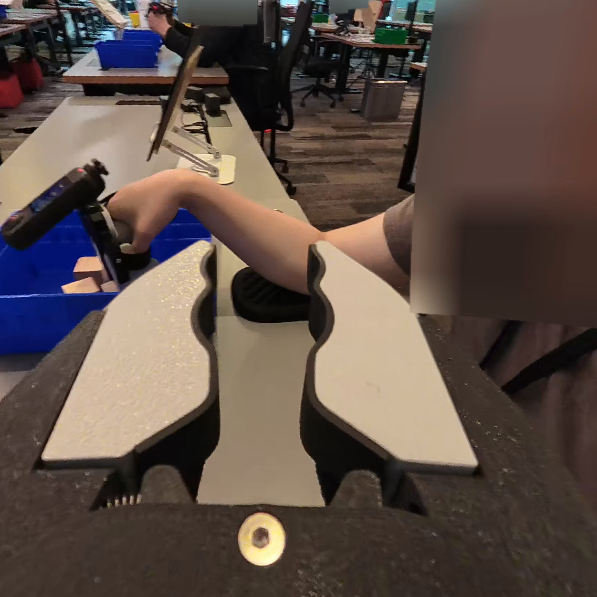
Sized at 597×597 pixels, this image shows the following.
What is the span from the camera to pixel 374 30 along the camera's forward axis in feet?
13.609

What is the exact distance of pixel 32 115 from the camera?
349.8cm

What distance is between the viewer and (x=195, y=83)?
1729 mm

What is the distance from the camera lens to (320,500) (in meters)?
0.376

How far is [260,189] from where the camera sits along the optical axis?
0.988 metres

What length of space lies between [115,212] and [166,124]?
43.7 cm

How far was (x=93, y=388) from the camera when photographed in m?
0.072

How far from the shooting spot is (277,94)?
6.767 feet

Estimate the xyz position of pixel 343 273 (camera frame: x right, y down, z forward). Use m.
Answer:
(0.012, -0.008, 0.111)

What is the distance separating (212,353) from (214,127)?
151.9 centimetres

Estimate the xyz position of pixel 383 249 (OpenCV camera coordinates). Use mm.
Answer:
(101, -66, 486)

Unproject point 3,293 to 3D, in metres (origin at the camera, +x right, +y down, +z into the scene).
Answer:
(-0.403, -0.011, 0.485)

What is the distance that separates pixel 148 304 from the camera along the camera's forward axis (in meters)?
0.093

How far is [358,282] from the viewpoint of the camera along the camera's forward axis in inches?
4.23

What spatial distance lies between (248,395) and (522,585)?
41.9 centimetres
